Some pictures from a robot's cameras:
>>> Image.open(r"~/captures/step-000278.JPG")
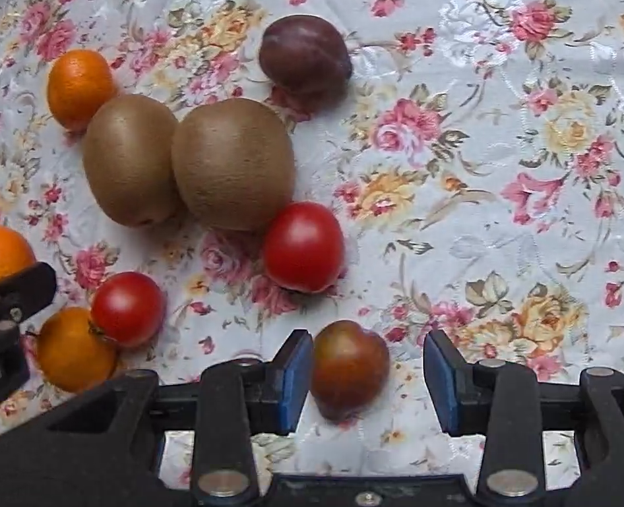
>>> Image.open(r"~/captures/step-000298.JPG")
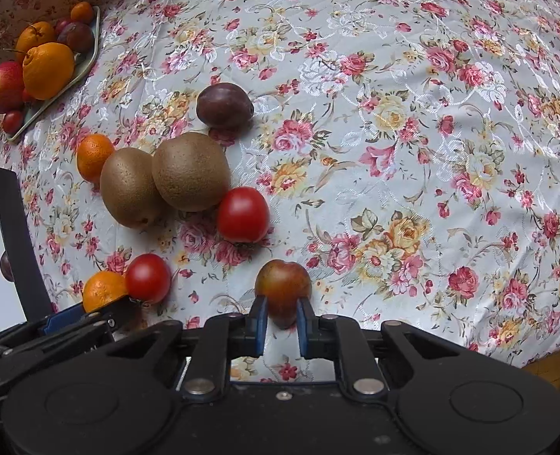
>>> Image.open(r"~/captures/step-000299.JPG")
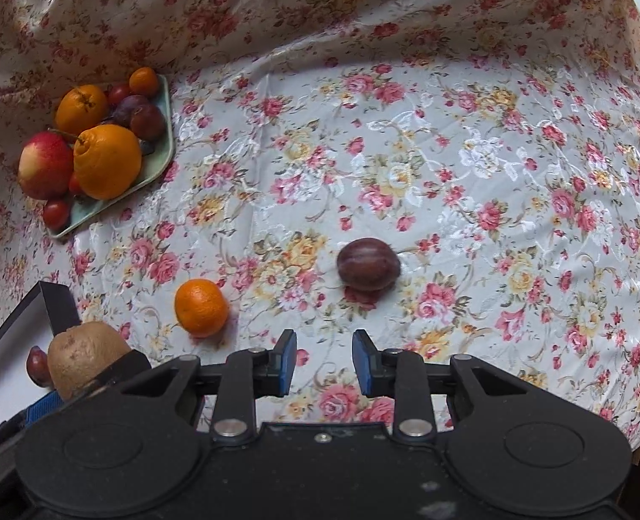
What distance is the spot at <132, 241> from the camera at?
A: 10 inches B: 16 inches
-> A
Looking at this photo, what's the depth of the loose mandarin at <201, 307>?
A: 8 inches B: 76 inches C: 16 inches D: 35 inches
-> A
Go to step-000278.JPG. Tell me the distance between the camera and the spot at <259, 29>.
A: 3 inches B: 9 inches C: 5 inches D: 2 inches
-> B
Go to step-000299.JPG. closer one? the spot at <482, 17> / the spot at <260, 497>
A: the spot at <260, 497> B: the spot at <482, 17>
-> A
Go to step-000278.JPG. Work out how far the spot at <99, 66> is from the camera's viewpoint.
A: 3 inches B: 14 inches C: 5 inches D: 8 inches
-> D
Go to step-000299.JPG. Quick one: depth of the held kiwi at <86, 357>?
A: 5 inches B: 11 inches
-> A
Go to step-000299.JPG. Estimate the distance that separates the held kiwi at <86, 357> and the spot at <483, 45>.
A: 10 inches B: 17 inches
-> B
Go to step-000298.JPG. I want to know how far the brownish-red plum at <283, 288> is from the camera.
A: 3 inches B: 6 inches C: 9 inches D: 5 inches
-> B
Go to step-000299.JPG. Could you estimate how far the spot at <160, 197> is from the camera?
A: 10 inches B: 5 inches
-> A
